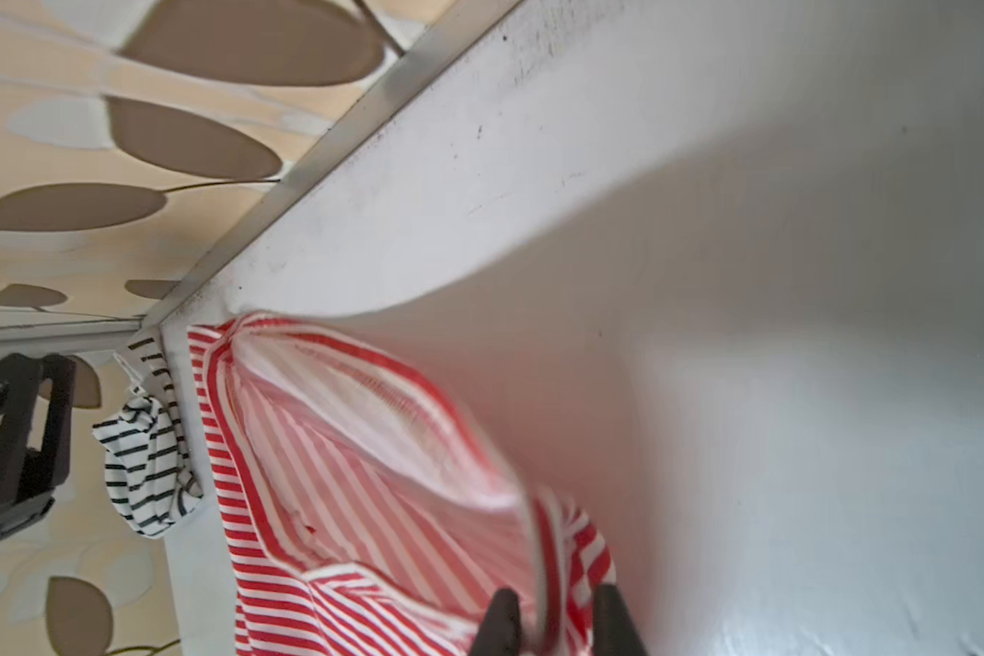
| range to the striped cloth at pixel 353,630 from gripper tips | 7.4 inches |
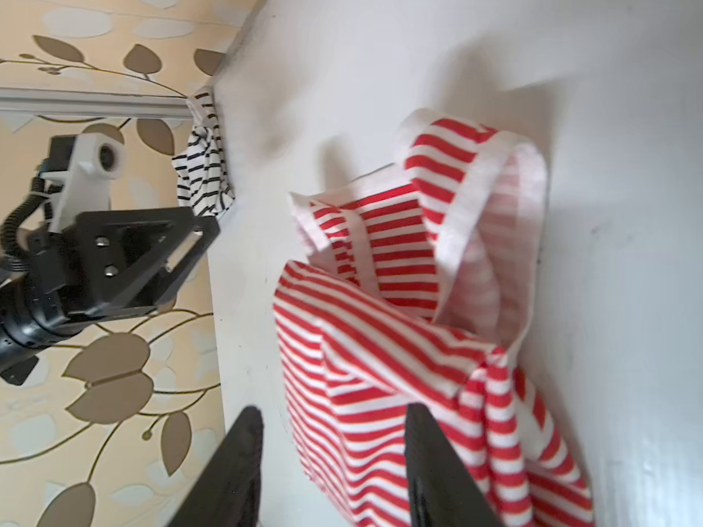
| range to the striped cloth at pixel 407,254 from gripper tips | 5.7 inches |
